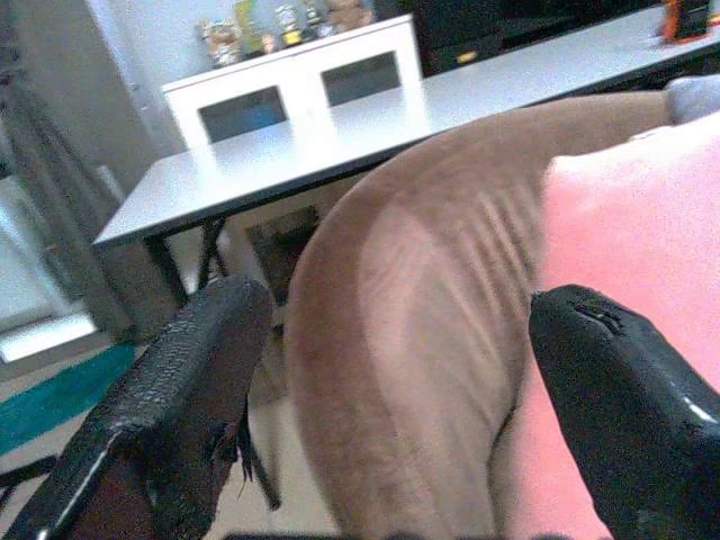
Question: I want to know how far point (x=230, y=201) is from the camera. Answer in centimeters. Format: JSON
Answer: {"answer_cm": 69.3}

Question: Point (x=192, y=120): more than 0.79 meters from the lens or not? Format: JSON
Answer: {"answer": true}

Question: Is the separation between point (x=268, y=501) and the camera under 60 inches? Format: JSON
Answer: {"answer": true}

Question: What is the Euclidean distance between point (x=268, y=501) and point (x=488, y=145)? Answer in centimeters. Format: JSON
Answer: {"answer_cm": 84.2}

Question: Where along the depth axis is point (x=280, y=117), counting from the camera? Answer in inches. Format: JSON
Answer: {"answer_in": 50.1}

